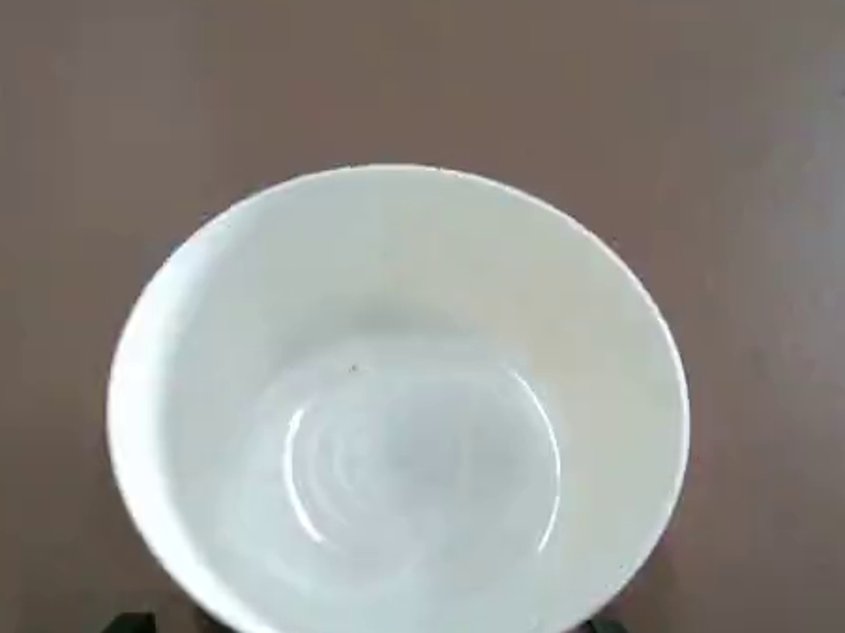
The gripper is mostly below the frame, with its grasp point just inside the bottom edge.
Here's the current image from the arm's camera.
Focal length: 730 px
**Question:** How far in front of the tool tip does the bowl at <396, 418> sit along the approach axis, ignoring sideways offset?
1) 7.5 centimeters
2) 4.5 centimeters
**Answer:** 2)

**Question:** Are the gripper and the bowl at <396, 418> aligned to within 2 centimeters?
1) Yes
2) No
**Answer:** 2)

